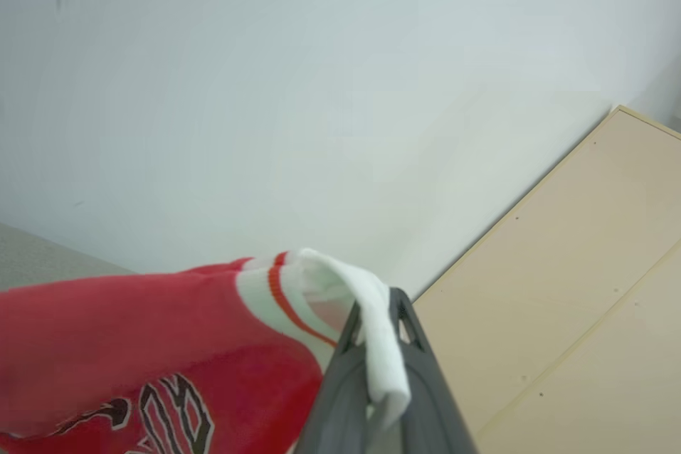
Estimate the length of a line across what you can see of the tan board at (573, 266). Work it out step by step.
Actual size ≈ 55.4 cm
Endpoints: (515, 206), (611, 306)
Apparent size = sqrt((611 - 515)^2 + (306 - 206)^2) = 139 px
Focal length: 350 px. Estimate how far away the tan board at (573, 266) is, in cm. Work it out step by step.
Depth = focal length * actual size / apparent size = 350 * 55.4 / 139 = 139.5 cm
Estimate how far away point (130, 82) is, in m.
0.539
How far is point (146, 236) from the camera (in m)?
0.689
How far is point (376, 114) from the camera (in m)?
0.888
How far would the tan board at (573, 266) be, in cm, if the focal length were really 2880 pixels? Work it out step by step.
Depth = focal length * actual size / apparent size = 2880 * 55.4 / 139 = 1147.9 cm
